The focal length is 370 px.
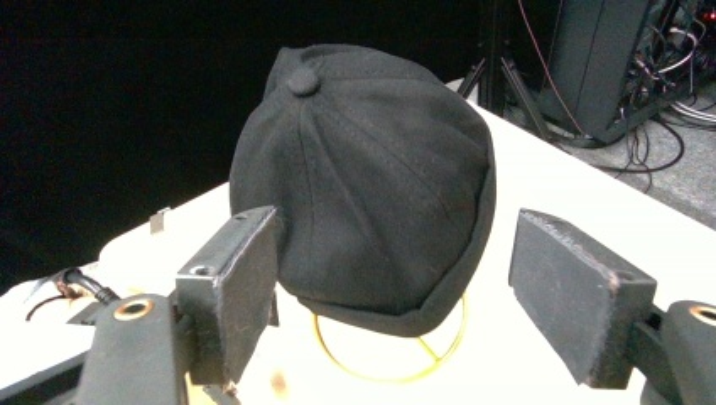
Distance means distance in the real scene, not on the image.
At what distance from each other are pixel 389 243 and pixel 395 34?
123.0cm

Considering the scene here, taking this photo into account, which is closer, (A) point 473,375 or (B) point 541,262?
(B) point 541,262

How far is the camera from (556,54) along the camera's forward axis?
1262 millimetres

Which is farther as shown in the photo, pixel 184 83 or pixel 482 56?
pixel 482 56

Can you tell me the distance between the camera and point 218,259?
7.0 centimetres

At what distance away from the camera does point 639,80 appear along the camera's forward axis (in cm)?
124.6

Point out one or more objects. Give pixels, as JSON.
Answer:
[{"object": "yellow wire stand", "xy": [397, 358]}]

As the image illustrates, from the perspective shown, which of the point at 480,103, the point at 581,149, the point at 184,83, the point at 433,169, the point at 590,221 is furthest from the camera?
the point at 480,103

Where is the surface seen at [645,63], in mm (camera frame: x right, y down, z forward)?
(970, -467, 1224)

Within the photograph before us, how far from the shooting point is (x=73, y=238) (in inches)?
46.58

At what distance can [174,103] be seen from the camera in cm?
106.5

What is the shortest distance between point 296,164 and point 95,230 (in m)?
1.31

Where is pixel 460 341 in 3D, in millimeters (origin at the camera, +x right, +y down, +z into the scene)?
(94, 128, 335)

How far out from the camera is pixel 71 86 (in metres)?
0.93

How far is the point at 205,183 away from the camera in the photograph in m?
1.26

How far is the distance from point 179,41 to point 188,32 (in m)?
0.03

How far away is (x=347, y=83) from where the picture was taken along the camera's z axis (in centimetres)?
18.6

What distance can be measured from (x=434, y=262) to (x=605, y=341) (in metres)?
0.12
